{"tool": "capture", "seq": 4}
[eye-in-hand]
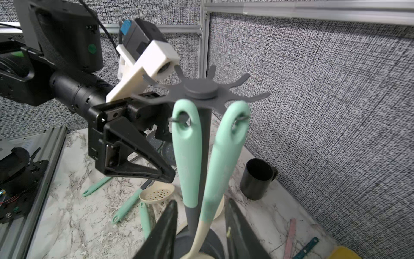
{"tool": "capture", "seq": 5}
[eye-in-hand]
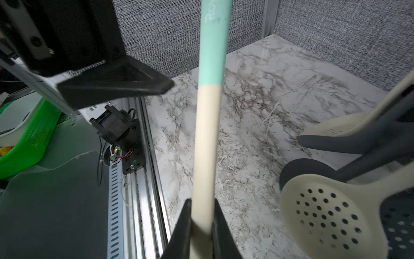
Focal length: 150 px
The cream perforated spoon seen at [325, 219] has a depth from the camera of 19.1cm.
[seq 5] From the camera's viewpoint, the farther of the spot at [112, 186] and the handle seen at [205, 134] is the spot at [112, 186].
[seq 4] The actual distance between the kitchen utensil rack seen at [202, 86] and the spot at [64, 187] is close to 62.0cm.
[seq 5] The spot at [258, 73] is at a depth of 60.1cm.
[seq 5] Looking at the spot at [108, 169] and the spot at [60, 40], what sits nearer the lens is the spot at [60, 40].
